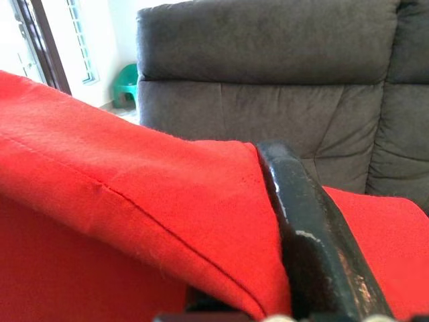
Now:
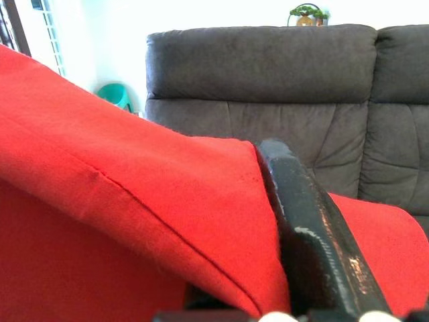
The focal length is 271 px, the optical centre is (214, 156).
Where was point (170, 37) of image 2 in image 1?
[159, 13]
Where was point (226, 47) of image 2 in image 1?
[216, 21]
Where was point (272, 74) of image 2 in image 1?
[268, 51]
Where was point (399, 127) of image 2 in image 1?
[421, 113]
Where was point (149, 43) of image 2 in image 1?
[137, 20]
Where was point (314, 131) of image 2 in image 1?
[316, 117]
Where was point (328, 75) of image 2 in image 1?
[334, 51]
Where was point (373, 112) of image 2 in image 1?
[389, 95]
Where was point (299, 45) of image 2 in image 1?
[299, 17]
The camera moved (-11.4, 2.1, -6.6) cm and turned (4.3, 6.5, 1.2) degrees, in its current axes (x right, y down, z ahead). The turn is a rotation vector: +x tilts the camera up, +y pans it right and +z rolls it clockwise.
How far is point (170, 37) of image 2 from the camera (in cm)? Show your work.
In image 1: (159, 13)
Lens distortion: small
Corrected for the turn = (159, 13) rotated by (-4.3, -6.5, -1.2) degrees = (126, 36)
Parallax in x = 126 - 170 = -44 px
Pixels from centre = 126 - 214 = -88 px
Depth = (focal length · move right - pixels from centre · move ahead) / parallax = (271 · (-11.4) - (-88) · (-6.6)) / (-44) = (-3089.4 - 580.8) / (-44) = -3670.2 / (-44) = 83.4 cm
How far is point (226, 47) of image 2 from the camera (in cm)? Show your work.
In image 1: (216, 21)
Lens distortion: small
Corrected for the turn = (216, 21) rotated by (-4.3, -6.5, -1.2) degrees = (183, 45)
Parallax in x = 183 - 226 = -43 px
Pixels from centre = 183 - 214 = -31 px
Depth = (focal length · move right - pixels from centre · move ahead) / parallax = (271 · (-11.4) - (-31) · (-6.6)) / (-43) = (-3089.4 - 204.6) / (-43) = -3294 / (-43) = 76.6 cm
